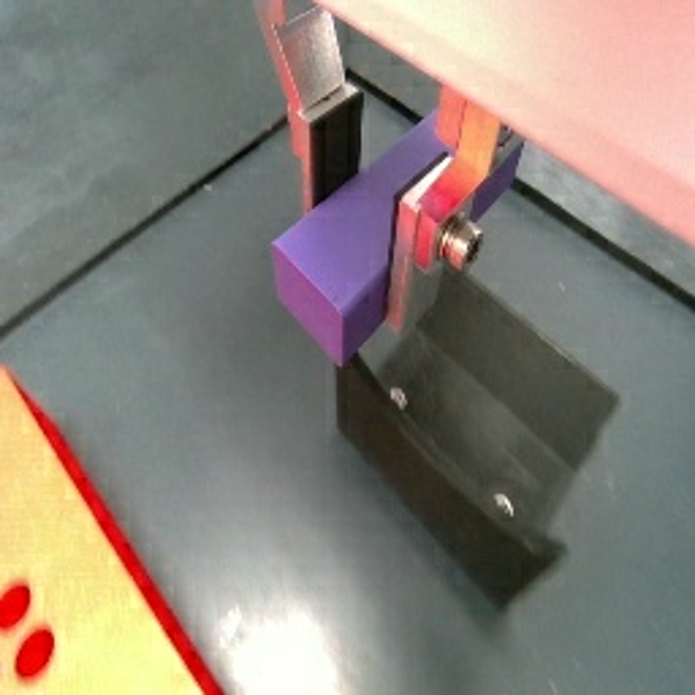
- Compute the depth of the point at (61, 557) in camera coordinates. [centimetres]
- 18.6 cm.
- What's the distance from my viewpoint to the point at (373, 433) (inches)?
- 9.0 in.
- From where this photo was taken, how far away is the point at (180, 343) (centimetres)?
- 29.8 cm.
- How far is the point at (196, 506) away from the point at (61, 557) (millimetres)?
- 73 mm.
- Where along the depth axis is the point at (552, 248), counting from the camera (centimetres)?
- 33.3 cm.
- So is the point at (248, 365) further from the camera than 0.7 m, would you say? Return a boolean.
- False
